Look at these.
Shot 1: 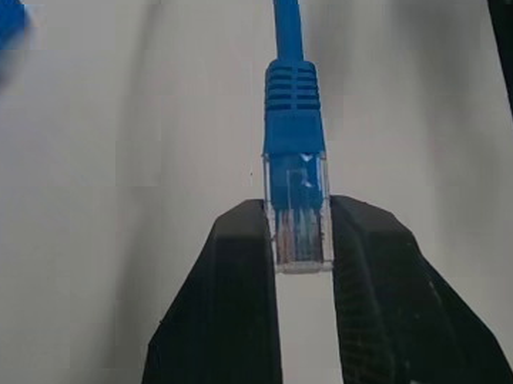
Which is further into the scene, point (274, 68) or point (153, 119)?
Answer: point (153, 119)
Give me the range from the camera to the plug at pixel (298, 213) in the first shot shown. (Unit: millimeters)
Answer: 95
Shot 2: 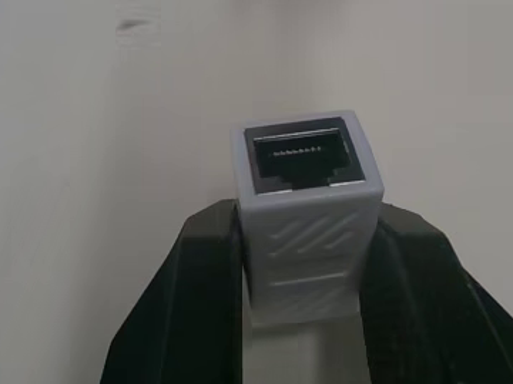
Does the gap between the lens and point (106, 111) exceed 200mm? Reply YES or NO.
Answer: NO
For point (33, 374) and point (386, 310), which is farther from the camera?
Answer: point (33, 374)
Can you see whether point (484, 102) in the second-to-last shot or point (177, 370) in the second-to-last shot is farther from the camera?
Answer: point (484, 102) in the second-to-last shot
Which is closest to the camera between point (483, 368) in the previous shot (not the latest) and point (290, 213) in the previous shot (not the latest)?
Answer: point (483, 368) in the previous shot (not the latest)
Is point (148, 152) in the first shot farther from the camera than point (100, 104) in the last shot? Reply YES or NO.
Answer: YES
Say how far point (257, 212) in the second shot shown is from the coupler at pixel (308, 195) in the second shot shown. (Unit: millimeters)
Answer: 8
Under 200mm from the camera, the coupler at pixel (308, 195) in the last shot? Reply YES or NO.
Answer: YES
